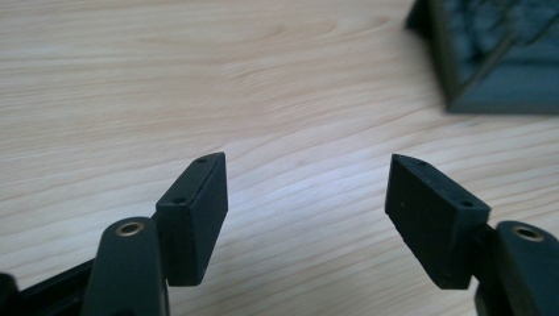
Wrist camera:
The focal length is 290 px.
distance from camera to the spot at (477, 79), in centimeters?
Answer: 17.2 cm
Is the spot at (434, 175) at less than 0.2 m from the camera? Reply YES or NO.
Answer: YES
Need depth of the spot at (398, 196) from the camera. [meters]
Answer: 0.093 m
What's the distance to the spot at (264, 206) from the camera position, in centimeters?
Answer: 14.1 cm
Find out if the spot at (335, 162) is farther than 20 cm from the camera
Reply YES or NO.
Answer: NO
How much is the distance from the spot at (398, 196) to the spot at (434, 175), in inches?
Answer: 0.5 in
